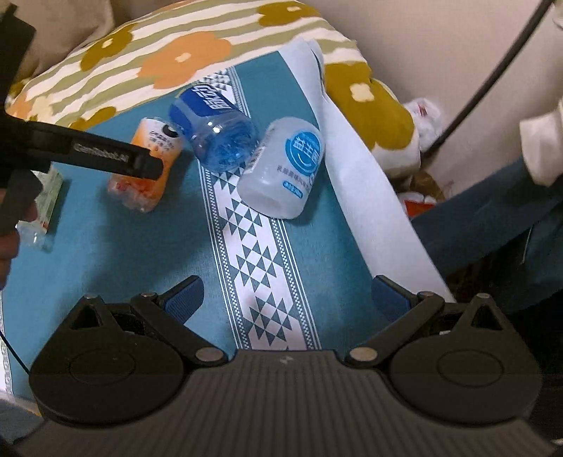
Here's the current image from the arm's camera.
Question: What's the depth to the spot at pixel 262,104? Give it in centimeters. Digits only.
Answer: 30.7

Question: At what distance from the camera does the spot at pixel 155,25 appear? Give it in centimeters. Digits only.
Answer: 70.2

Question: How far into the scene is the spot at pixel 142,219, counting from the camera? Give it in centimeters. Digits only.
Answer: 25.4

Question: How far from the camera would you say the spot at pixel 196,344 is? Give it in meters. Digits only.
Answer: 0.061

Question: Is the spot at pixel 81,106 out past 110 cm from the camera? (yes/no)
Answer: no

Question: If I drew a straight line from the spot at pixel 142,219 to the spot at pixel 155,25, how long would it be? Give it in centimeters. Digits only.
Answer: 93.4

